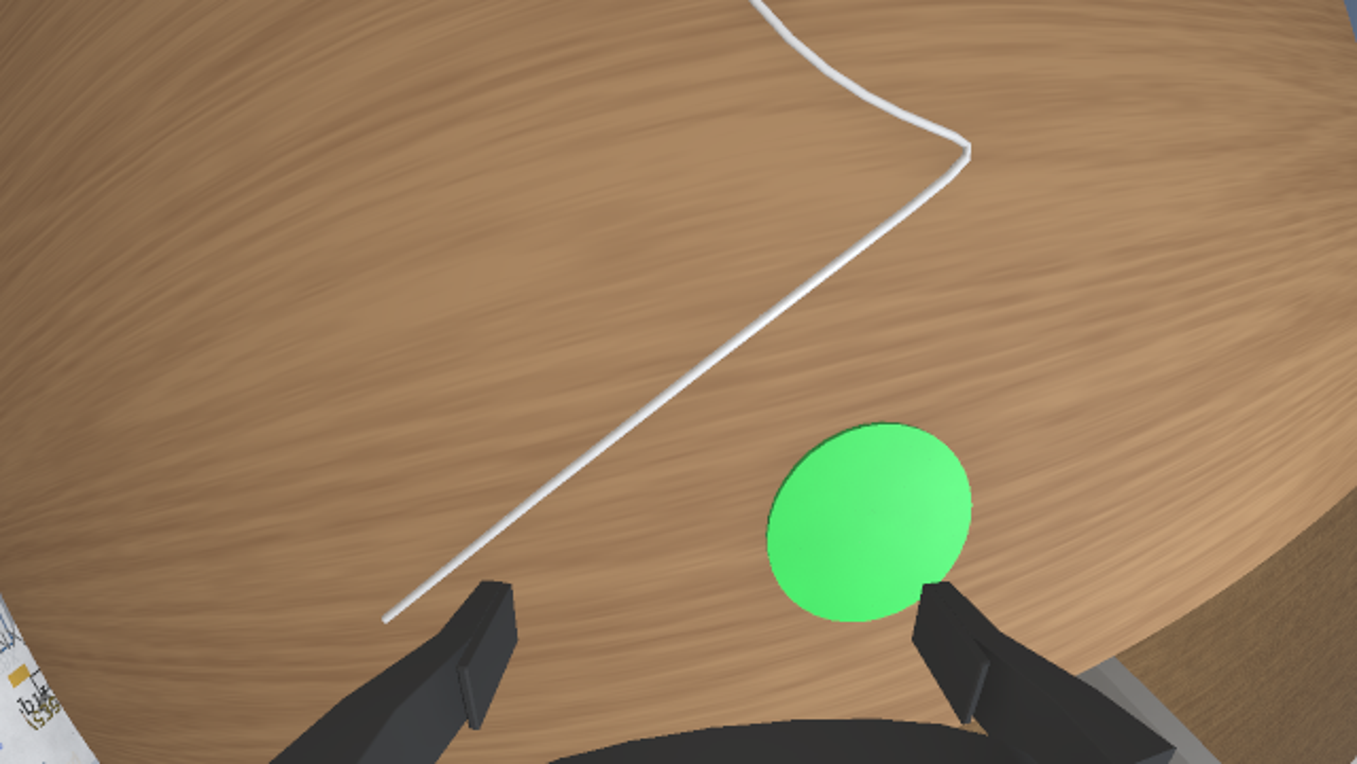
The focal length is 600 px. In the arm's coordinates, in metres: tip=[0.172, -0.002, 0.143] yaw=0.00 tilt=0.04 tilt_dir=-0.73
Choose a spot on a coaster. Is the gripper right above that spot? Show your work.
Coaster: pixel (868, 521)
Where the gripper would land: (695, 463)
Offset right in the picture ≈ 0.073 m
Offset up in the picture ≈ -0.025 m
Picture right, in the arm's axes = (cos(yaw), sin(yaw)) = (cos(0.00), sin(0.00)) = (1.000, 0.000)
Picture up, in the arm's axes = (-sin(yaw), cos(yaw)) = (0.000, 1.000)
Move = offset right × picture right + offset up × picture up = 0.073 × (1.000, 0.000) + (-0.025) × (0.000, 1.000) = (0.073, -0.025) m
New position = tip + move = (0.172, -0.002) + (0.073, -0.025) = (0.245, -0.027) m
Distance to move = √(0.073² + (-0.025)²) = 0.077 m
Lined up (within 0.02 m)? 0.077 ≥ 0.02, so no
